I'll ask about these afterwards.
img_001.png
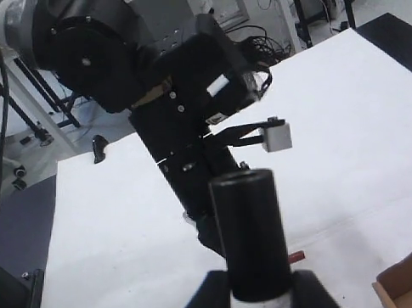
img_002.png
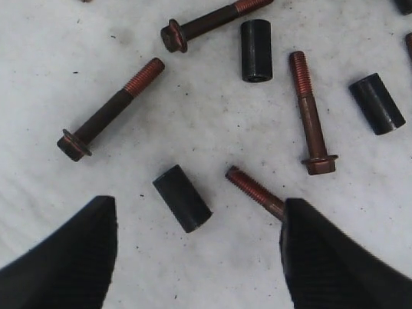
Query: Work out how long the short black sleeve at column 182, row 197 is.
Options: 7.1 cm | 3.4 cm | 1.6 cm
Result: 3.4 cm
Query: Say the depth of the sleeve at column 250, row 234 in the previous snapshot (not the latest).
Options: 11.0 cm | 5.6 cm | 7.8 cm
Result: 11.0 cm
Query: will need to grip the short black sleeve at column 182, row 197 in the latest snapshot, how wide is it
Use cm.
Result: 1.7 cm
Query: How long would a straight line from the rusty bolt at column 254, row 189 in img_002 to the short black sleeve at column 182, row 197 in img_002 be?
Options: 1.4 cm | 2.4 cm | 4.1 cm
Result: 4.1 cm
